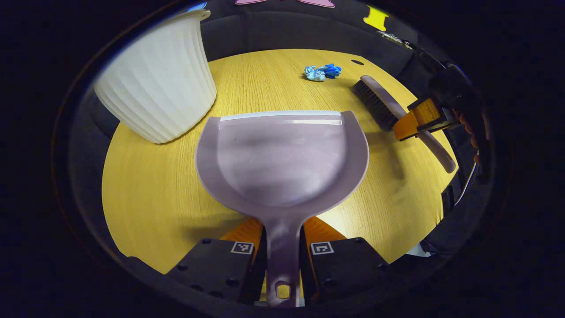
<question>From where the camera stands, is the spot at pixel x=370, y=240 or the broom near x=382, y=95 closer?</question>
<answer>the spot at pixel x=370, y=240</answer>
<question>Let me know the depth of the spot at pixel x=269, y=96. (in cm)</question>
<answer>24.6 cm</answer>
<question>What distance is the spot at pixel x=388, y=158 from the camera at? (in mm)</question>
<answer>191 mm</answer>
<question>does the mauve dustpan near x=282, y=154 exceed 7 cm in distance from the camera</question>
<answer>yes</answer>
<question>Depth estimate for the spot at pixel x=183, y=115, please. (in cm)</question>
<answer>17.5 cm</answer>
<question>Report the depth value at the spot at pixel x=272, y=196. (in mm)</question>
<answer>155 mm</answer>
